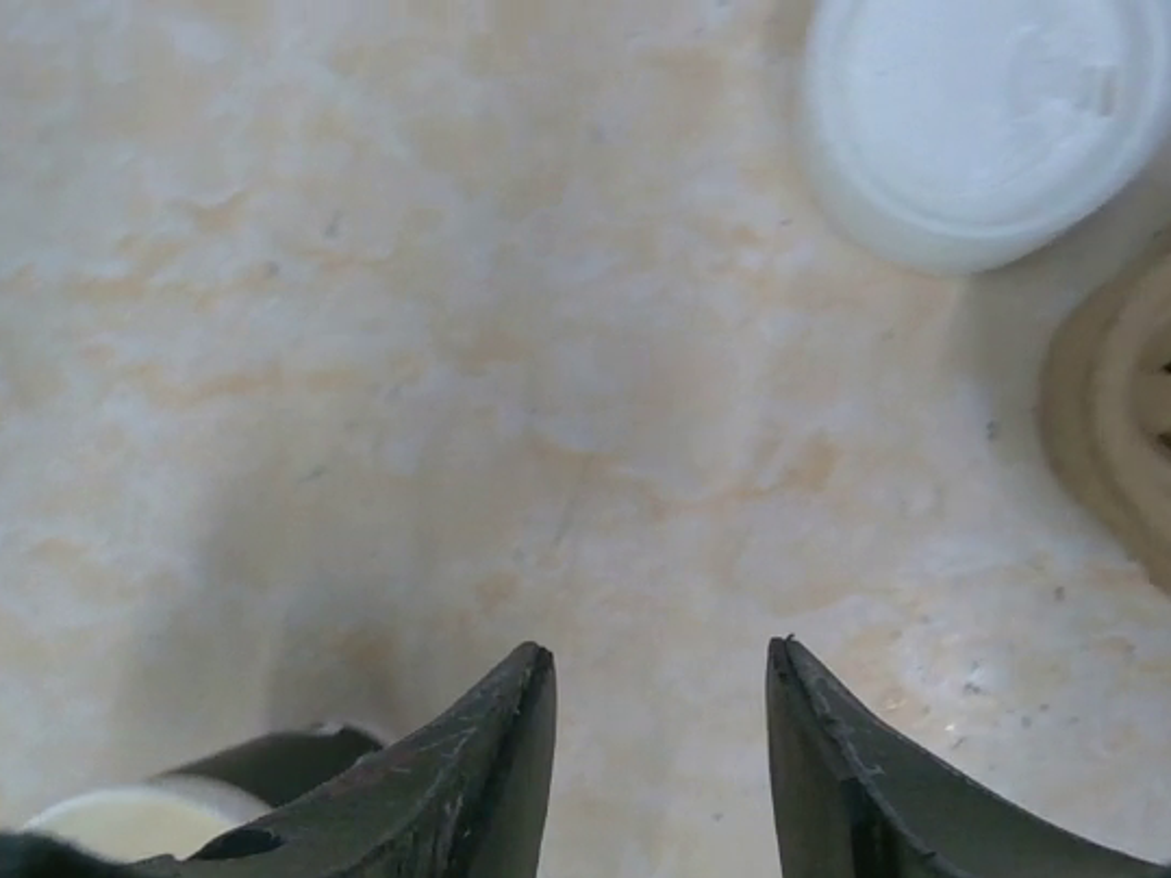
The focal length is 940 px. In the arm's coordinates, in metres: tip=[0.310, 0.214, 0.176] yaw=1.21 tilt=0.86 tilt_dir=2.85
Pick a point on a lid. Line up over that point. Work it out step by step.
Lid: at (987, 114)
Where the gripper would land: (708, 586)
Gap right in the picture ≈ 0.075 m
Gap up in the picture ≈ 0.130 m
Picture right, in the arm's axes = (cos(yaw), sin(yaw)) = (cos(1.21), sin(1.21)) = (0.353, 0.936)
Picture up, in the arm's axes = (-sin(yaw), cos(yaw)) = (-0.936, 0.353)
Move = gap right × picture right + gap up × picture up = 0.075 × (0.353, 0.936) + 0.130 × (-0.936, 0.353) = (-0.095, 0.116) m
New position = tip + move = (0.310, 0.214) + (-0.095, 0.116) = (0.215, 0.330) m
Length of the move = √((-0.095)² + 0.116²) = 0.150 m
Lined up before moving (within 0.02 m)? 0.150 ≥ 0.02, so no
